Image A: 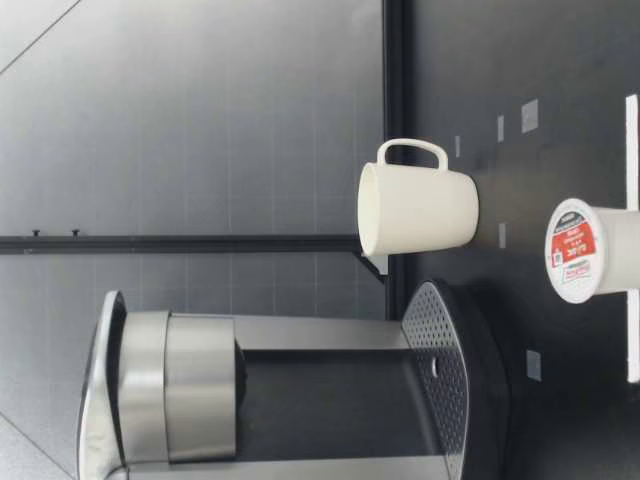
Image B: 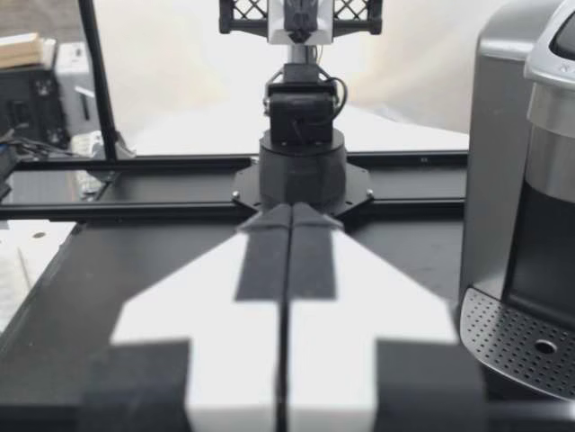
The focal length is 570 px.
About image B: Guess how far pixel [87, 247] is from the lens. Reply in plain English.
Depth: 75.6 cm.
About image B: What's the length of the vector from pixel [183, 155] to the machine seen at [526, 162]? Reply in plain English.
About 64.2 cm, straight-line.
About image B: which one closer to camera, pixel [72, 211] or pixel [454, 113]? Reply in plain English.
Pixel [72, 211], by the look of it.
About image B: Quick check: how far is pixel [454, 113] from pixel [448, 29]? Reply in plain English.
Somewhere around 15.1 cm.
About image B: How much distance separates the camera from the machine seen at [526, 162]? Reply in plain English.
48.3 cm from the camera.
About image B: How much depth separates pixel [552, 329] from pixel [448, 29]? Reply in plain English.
Around 44.4 cm, I think.
